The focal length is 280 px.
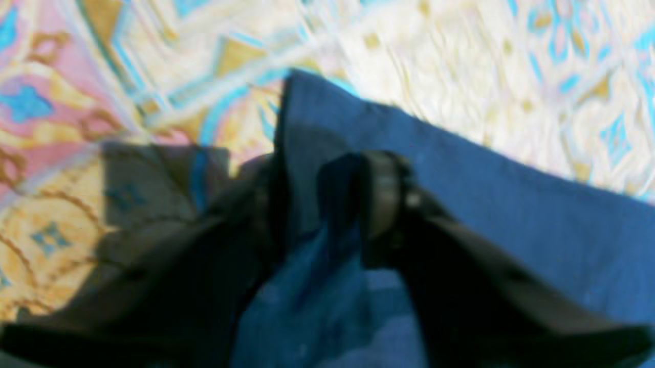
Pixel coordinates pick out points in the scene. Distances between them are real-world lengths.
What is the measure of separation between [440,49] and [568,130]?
0.085 meters

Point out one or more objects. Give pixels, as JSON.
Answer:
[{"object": "shirt", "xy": [511, 204]}]

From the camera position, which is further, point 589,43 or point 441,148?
point 589,43

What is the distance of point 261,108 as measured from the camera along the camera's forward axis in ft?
0.346

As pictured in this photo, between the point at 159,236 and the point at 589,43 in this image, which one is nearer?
the point at 159,236

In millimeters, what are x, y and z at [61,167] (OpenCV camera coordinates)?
(-89, -6, 90)

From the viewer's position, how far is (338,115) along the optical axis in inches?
4.21

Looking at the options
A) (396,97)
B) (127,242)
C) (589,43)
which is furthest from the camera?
(589,43)

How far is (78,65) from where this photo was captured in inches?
3.53

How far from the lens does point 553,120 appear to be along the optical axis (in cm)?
14.3

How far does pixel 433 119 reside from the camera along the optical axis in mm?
124

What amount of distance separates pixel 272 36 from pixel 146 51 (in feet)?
0.144

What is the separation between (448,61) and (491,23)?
0.032 meters

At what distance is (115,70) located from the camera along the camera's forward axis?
9.3cm

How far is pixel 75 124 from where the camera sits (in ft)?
0.297

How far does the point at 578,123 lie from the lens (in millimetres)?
148

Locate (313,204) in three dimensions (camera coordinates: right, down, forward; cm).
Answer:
(-0.7, 0.7, 10.5)

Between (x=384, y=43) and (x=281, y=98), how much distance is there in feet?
0.167
